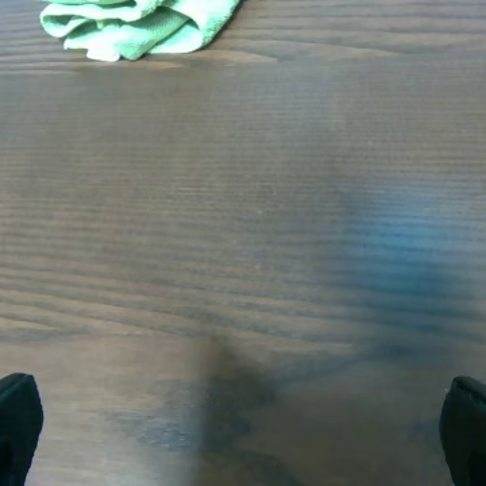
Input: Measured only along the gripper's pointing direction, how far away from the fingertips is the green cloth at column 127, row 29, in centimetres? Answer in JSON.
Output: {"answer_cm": 24.5}
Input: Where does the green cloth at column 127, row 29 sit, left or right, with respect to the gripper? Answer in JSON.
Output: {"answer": "left"}
